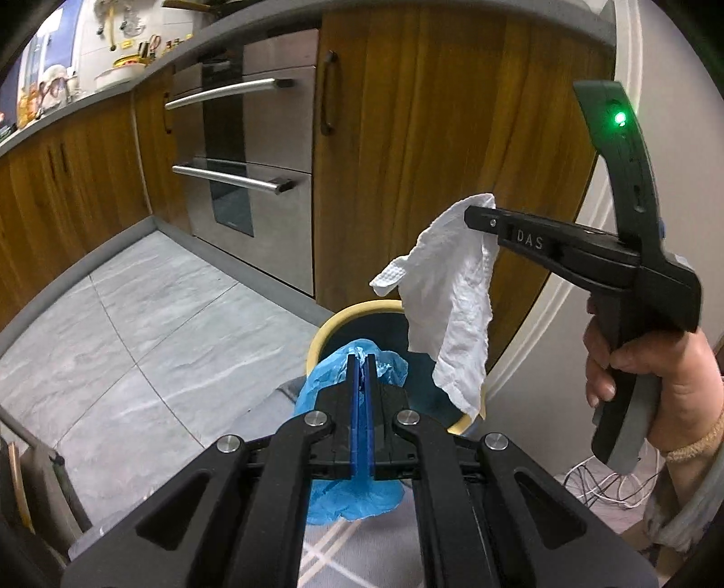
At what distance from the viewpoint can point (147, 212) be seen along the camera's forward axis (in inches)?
41.21

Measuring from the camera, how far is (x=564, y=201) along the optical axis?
0.28 metres

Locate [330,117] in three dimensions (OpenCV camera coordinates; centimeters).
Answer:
(-4.6, -29.8, 39.5)

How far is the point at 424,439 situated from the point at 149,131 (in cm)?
126.3

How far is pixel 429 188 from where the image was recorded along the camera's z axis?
0.39m

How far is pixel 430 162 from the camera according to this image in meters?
0.36

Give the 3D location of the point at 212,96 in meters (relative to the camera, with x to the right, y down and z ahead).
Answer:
(-0.316, -0.434, 0.424)

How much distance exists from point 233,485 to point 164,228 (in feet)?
4.57

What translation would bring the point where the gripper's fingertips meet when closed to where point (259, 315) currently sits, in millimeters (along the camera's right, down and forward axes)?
(-290, 22, 656)

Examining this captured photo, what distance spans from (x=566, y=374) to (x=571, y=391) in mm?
40

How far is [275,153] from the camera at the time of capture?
0.50 m

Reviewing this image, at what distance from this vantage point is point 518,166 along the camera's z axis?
0.29 metres

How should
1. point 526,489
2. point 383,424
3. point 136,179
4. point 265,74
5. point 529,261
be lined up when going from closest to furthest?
point 526,489 < point 383,424 < point 529,261 < point 265,74 < point 136,179

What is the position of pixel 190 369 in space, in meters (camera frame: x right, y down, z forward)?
(-0.440, 0.192, 0.616)

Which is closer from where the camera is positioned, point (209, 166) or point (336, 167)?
point (336, 167)

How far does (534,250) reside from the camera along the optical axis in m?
0.12

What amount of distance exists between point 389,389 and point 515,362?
329 mm

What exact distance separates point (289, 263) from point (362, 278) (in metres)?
0.21

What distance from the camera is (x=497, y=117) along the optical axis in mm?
273

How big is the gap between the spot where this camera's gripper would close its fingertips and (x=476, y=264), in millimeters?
144

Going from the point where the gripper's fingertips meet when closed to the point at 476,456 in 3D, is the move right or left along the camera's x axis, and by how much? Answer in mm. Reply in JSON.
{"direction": "right", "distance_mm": 34}

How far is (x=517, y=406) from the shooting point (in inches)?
14.89

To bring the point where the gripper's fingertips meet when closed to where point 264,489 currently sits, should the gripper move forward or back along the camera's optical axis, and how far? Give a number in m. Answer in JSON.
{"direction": "back", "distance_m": 0.082}

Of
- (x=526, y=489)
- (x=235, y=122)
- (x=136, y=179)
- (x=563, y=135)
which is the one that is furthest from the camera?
(x=136, y=179)

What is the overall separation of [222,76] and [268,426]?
0.71 metres

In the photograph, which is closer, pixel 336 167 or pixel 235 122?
pixel 336 167

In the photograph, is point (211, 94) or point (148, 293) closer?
point (211, 94)
